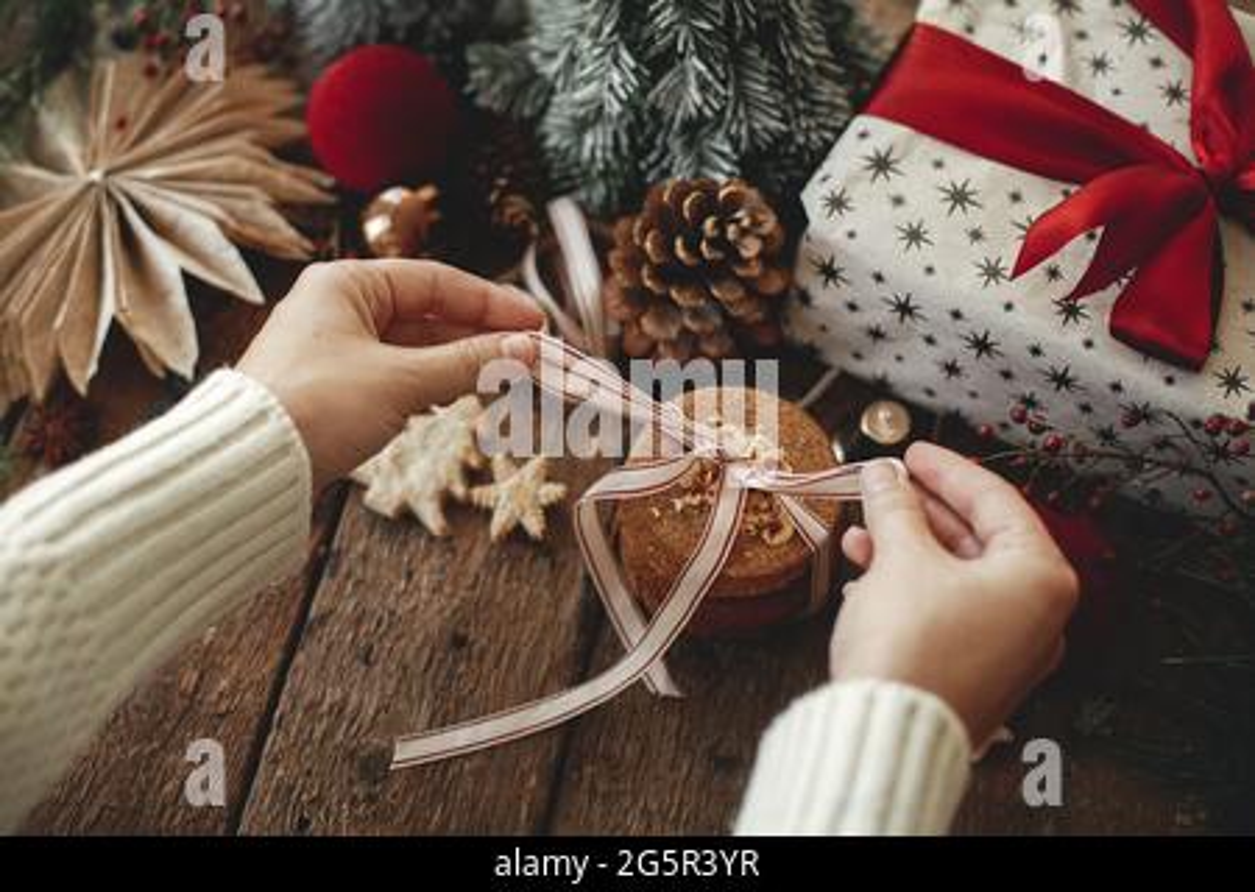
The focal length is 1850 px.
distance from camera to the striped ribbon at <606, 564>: 0.866 m
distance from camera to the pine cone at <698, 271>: 0.890 m
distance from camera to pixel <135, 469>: 0.748 m
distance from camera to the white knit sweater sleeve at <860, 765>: 0.692 m
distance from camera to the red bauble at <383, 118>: 0.935 m
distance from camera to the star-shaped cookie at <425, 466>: 0.911 m
